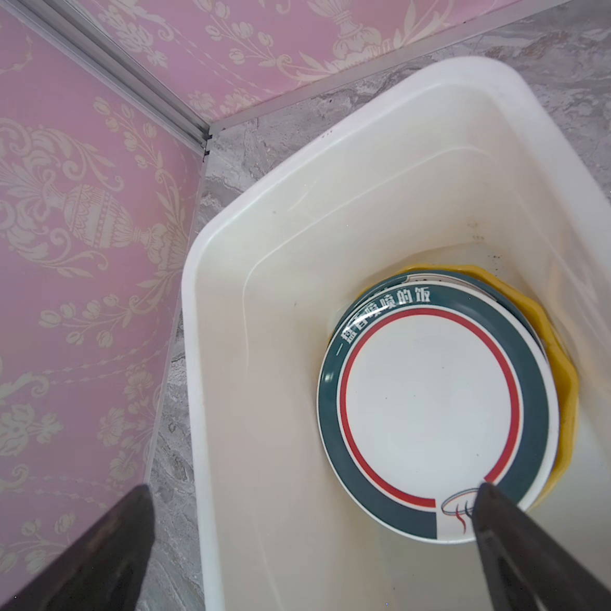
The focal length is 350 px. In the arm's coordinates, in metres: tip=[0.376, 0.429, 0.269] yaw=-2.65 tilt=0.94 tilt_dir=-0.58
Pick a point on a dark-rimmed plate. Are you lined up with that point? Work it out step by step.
Dark-rimmed plate: pixel (430, 411)
Going straight down, the gripper lands at: (460, 455)
Offset right in the image ≈ -0.018 m
Offset up in the image ≈ 0.029 m
Image right, in the arm's axes = (cos(yaw), sin(yaw)) = (cos(-2.65), sin(-2.65)) = (-0.882, -0.472)
Image up, in the arm's axes = (-sin(yaw), cos(yaw)) = (0.472, -0.882)
Move = offset right · image right + offset up · image up = -0.018 · (-0.882, -0.472) + 0.029 · (0.472, -0.882) = (0.030, -0.017) m
Goal = tip + move = (0.376, 0.429) + (0.030, -0.017) = (0.406, 0.412) m
Length of the move = √(0.030² + (-0.017)²) = 0.034 m
Lined up (within 0.02 m)? 0.034 ≥ 0.02, so no
